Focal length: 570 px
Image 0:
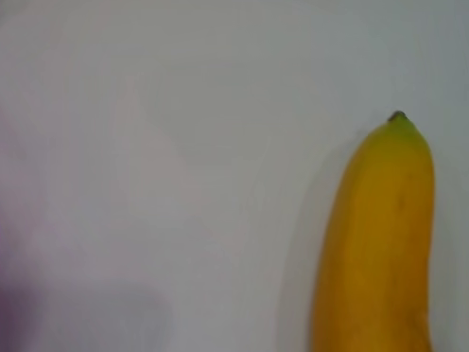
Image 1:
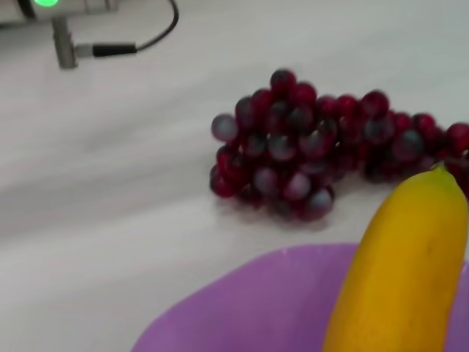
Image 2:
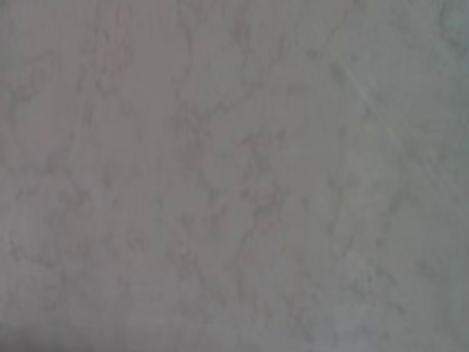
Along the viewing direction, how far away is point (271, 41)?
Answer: about 19.9in
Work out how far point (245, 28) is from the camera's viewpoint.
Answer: about 20.2in
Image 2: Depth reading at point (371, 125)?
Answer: about 18.9in
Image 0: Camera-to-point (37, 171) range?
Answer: about 9.7in
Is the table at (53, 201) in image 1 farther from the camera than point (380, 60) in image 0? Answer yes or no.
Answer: yes
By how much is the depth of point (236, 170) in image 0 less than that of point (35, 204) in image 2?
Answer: 13.9in
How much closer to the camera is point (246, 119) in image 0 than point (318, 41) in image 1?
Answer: 11.9in
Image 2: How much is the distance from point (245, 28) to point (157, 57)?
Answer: about 3.6in
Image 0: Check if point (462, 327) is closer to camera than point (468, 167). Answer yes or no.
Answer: yes
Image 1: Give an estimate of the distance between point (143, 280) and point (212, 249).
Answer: about 1.9in
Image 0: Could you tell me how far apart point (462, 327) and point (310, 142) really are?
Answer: about 4.0in
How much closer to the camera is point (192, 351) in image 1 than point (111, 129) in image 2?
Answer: 11.8in
